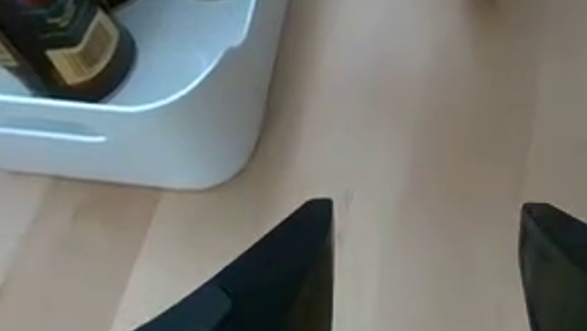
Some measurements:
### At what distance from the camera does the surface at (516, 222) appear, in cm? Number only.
24.6

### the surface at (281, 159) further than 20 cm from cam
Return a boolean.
True

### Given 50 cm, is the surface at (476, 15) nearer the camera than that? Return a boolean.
True

